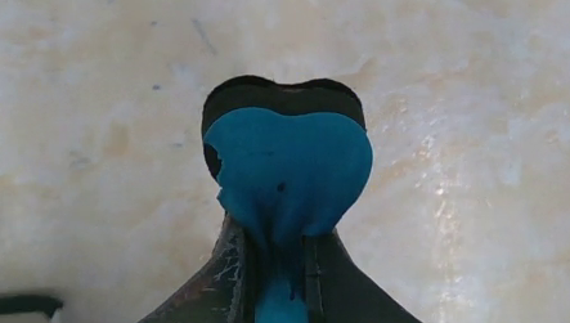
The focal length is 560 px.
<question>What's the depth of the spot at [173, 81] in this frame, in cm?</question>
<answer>31.2</answer>
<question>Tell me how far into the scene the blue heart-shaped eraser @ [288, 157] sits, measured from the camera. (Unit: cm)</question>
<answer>12.4</answer>
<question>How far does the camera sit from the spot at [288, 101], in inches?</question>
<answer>4.9</answer>
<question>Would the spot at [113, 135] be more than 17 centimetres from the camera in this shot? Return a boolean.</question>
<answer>true</answer>
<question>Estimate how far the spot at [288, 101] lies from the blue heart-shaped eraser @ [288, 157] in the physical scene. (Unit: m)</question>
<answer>0.013</answer>
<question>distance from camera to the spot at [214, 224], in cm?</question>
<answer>31.8</answer>
